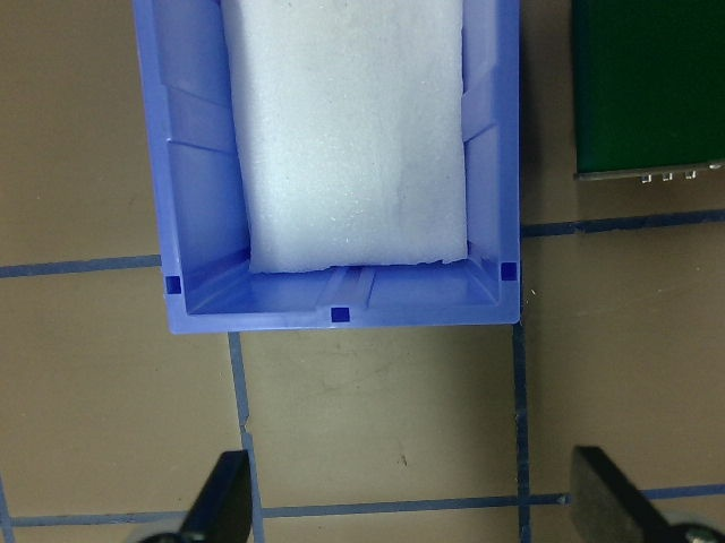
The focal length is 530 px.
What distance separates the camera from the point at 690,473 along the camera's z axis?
1.488 feet

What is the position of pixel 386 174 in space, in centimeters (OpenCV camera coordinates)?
(1.6, -7.3, 38.8)

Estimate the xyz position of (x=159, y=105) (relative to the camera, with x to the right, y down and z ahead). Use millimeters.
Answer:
(-113, -92, 287)

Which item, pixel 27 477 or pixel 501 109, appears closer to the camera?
pixel 501 109

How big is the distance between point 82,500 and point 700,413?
55.5cm

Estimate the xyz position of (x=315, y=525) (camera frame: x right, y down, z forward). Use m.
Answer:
(-0.046, 0.230, 0.478)

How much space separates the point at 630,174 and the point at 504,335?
16.1 centimetres

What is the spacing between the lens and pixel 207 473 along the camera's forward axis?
0.474 metres

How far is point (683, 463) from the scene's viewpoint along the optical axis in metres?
0.452

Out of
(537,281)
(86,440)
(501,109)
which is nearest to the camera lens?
(501,109)

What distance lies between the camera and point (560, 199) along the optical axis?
1.372ft

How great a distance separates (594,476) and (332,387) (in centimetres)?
34.0

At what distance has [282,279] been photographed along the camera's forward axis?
0.395 m

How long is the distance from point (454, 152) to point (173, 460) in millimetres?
362

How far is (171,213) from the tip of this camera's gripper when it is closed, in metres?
0.204

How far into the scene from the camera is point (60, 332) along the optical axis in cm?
45.6

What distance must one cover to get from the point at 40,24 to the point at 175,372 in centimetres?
30.2

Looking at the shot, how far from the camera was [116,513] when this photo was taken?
1.591 feet

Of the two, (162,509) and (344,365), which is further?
(162,509)

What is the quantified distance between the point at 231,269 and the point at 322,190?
0.290 feet

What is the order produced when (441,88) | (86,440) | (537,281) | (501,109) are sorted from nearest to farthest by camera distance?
(501,109), (441,88), (537,281), (86,440)

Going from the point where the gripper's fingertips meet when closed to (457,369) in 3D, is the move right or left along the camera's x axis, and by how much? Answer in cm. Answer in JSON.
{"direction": "right", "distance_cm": 6.5}

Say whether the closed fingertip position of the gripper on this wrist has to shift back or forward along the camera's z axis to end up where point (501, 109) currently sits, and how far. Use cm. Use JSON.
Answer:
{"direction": "forward", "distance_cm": 11.9}

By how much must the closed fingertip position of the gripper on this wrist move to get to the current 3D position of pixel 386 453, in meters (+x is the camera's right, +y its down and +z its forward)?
(0.006, 0.101, 0.302)

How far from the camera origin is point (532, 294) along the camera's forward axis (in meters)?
0.432

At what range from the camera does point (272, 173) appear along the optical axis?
39.1cm

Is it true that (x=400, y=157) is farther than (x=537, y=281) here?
No
